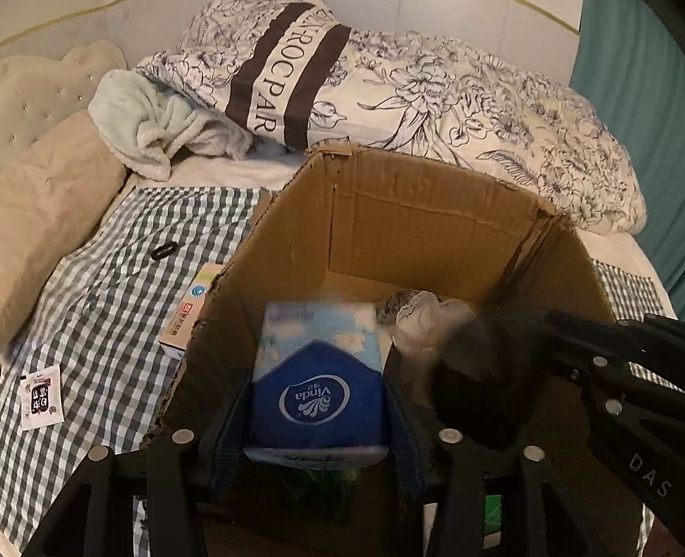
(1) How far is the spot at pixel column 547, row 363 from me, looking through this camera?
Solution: 10.6 centimetres
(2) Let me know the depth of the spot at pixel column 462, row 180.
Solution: 22.3 centimetres
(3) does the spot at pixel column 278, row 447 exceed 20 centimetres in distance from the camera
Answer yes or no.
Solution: No
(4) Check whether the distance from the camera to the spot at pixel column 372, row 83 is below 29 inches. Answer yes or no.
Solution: Yes
